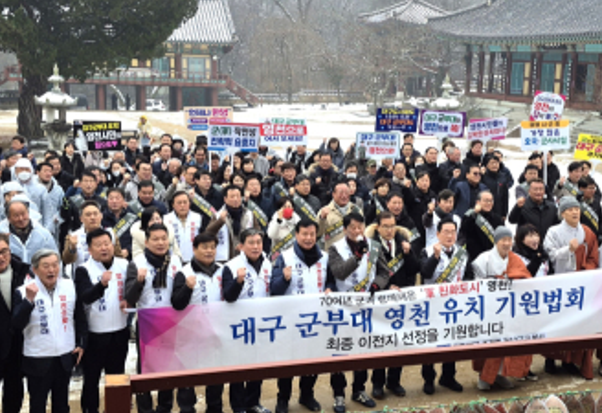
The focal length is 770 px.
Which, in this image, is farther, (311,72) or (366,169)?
(311,72)

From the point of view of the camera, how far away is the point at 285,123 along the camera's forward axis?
45.8ft

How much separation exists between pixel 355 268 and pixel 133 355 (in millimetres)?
2955

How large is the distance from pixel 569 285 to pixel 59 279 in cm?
424

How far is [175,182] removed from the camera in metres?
11.0

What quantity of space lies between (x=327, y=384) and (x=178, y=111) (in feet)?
143

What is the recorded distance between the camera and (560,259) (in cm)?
774

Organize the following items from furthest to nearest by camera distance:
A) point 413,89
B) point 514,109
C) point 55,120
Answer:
point 413,89 → point 514,109 → point 55,120

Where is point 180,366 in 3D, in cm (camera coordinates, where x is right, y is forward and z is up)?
(-93, 618, -125)

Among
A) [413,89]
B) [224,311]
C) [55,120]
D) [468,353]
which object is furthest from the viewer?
[413,89]

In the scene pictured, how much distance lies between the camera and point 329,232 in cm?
856

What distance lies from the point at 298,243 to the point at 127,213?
284 centimetres

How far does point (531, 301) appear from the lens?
21.1 ft

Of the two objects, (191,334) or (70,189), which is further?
(70,189)

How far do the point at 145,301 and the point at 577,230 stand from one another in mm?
4427

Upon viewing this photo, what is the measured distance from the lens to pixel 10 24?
2606cm

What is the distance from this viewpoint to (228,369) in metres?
2.81

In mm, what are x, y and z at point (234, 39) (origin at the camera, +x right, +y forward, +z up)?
(-4232, 50644, 10780)

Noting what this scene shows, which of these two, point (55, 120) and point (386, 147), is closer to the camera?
point (386, 147)

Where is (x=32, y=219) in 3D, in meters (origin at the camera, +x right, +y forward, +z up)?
(-2.85, 8.62, -0.14)

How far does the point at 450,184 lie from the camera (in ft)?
38.4

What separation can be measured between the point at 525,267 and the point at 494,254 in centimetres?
31

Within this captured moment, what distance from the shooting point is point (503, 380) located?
739 centimetres
